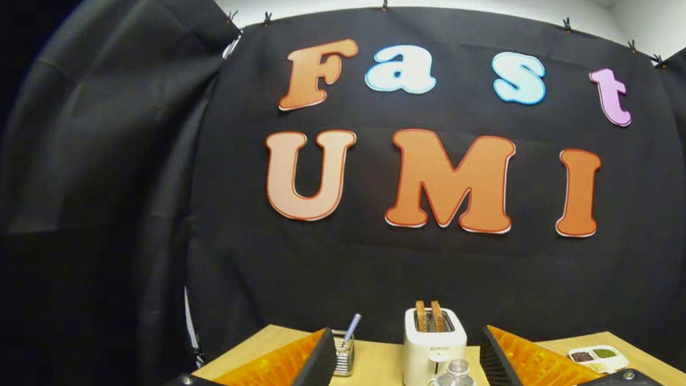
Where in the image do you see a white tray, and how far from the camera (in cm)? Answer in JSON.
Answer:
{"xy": [598, 358], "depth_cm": 37.5}

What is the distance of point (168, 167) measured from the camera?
86.5 centimetres

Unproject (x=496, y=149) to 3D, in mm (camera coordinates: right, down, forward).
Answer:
(426, -150, 723)

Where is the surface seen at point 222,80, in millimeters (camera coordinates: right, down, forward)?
(-534, -536, 1048)

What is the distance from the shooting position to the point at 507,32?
0.822 meters

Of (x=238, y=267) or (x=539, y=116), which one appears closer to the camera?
(x=539, y=116)

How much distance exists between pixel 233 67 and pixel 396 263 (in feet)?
3.551

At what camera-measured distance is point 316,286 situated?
0.807 metres

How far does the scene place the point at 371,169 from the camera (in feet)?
2.652

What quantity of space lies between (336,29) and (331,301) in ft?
3.726

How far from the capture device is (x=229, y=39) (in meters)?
1.079

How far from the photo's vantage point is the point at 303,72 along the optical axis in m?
0.961

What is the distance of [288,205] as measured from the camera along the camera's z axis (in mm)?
865

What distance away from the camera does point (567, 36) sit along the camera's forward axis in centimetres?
76.3

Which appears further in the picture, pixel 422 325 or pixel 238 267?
pixel 238 267

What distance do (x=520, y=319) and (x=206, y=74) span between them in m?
1.488

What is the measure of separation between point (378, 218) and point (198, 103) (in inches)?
33.60

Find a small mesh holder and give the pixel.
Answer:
[344, 354]

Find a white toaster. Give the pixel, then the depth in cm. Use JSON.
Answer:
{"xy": [432, 347], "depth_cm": 40.6}
